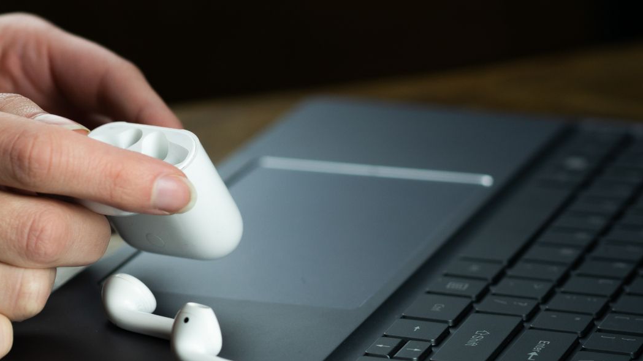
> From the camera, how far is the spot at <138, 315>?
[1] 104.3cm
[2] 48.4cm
[2]
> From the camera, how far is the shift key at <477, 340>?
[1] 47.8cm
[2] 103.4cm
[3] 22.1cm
[1]
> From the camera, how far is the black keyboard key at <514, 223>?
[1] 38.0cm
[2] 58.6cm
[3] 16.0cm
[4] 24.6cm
[2]
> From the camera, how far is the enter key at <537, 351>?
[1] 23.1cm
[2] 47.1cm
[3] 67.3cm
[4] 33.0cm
[2]
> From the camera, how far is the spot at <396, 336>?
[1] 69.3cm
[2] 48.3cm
[2]
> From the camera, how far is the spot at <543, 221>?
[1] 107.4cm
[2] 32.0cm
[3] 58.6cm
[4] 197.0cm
[3]
